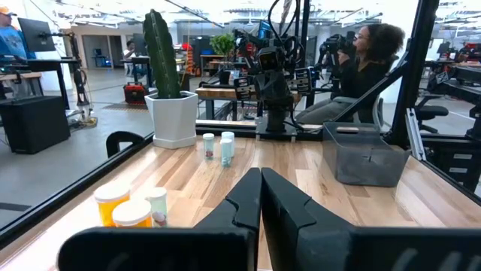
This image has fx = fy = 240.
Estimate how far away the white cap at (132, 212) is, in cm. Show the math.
Actual size ≈ 4.5 cm
Opposite edges: (112, 215), (150, 210)
Size in the image = √((150 - 112)² + (215 - 210)²) = 38 px
Distance = focal length · actual size / size in the image = 240 · 4.5 / 38 = 28.4 cm
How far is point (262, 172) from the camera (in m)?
0.10
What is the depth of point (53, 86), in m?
3.78
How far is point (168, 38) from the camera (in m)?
0.64
